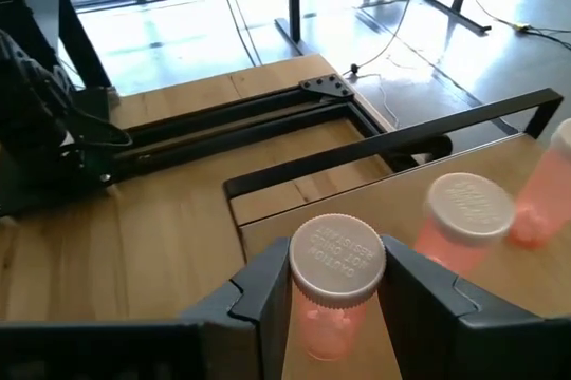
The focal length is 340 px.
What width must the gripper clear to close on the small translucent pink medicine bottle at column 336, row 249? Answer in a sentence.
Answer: Measured across, the small translucent pink medicine bottle at column 336, row 249 comes to 2.0 cm.
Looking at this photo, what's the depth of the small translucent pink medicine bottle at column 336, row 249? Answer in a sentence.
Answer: Relative to the camera, the small translucent pink medicine bottle at column 336, row 249 sits at a depth of 9.4 cm.
